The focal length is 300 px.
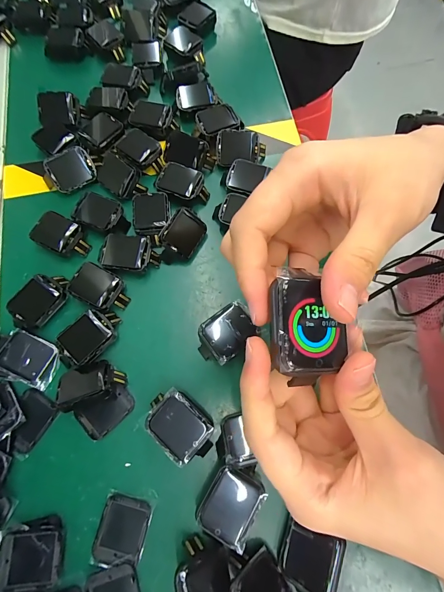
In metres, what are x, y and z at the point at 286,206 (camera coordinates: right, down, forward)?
(0.028, -0.039, 0.130)

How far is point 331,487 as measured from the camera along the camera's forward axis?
0.422 feet

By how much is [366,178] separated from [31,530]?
0.293 meters

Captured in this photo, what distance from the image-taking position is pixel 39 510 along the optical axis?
21.0cm

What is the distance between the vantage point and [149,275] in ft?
0.873

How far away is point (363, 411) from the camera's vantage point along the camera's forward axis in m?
0.128

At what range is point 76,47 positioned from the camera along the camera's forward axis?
1.072 feet

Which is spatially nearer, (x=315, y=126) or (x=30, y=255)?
(x=30, y=255)

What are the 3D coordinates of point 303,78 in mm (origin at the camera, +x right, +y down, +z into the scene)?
(177, -473, 650)

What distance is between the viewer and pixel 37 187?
0.956 ft

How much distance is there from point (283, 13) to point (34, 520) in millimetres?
803

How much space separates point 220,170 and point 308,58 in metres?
0.512

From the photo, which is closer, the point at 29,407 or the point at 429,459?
the point at 429,459

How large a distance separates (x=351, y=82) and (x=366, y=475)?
5.559 feet

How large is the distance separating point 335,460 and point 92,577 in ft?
0.600

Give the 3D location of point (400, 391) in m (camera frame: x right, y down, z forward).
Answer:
(0.197, 0.106, 0.330)

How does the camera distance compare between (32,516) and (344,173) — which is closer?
(344,173)

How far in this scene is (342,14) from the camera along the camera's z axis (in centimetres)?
54.1

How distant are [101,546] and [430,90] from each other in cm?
196.5

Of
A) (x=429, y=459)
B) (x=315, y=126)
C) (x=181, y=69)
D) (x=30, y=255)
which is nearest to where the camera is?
(x=429, y=459)

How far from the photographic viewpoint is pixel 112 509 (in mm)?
209

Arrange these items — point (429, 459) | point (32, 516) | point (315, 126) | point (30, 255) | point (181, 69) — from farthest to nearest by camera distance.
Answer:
point (315, 126) → point (181, 69) → point (30, 255) → point (32, 516) → point (429, 459)

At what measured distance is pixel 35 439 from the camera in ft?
0.735
